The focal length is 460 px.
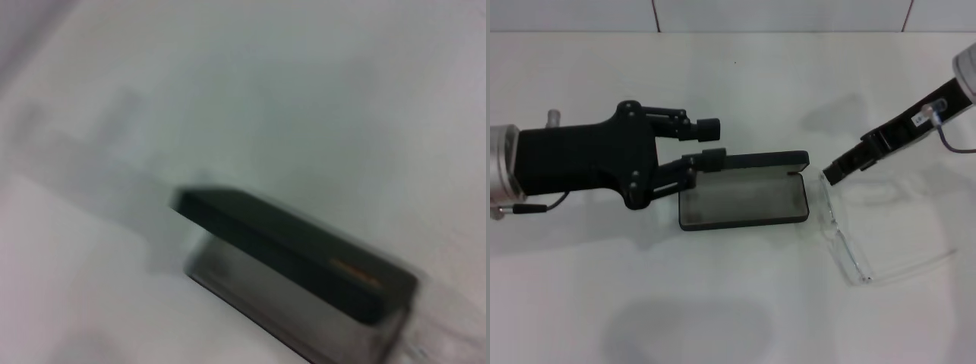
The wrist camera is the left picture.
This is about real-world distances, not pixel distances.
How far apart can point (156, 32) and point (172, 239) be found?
0.838 ft

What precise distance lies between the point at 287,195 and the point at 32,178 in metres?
0.315

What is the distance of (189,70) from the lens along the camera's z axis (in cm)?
48.1

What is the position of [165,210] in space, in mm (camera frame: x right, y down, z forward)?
(-77, 26, 425)

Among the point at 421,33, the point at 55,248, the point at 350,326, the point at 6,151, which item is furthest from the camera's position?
the point at 6,151

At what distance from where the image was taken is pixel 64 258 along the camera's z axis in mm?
454

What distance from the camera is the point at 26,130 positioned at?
0.564 meters

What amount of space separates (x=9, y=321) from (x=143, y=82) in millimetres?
277

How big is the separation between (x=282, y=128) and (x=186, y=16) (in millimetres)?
206

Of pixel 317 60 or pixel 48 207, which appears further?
pixel 48 207

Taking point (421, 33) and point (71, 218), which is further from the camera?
point (71, 218)

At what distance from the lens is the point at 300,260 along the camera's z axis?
27.1 centimetres

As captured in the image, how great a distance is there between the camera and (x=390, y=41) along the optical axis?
0.387 metres

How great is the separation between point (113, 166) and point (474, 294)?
34.8 centimetres

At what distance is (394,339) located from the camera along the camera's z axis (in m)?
0.304

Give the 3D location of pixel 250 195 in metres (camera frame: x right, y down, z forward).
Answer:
(0.002, 0.010, 0.385)

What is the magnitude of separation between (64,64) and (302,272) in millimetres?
457

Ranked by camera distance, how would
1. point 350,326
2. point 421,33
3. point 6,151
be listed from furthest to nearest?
point 6,151 > point 421,33 > point 350,326

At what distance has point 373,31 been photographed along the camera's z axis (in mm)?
399

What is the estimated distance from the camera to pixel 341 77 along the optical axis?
0.395 meters

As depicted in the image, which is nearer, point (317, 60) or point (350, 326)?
point (350, 326)

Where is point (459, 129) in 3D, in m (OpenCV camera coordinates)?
(0.152, -0.039, 0.334)

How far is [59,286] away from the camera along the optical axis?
44.3 cm
